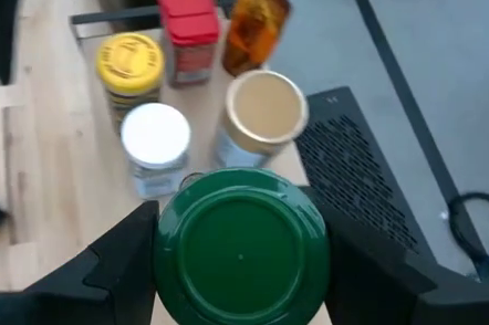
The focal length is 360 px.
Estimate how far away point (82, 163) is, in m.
0.49
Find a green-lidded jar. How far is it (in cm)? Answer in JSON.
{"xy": [240, 243], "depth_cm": 8.7}
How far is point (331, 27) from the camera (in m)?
1.58
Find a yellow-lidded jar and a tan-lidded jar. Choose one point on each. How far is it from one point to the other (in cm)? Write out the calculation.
Yellow-lidded jar: pixel (129, 54), depth ≈ 26.2 cm
Tan-lidded jar: pixel (264, 114), depth ≈ 25.5 cm
Offset across the image ≈ 10.7 cm
Depth offset = 26.2 - 25.5 = 0.7 cm
Straight-line distance = √(offset across the image² + depth offset²) = √(10.7² + 0.7²) = 10.7 cm
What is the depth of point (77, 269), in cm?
6.4
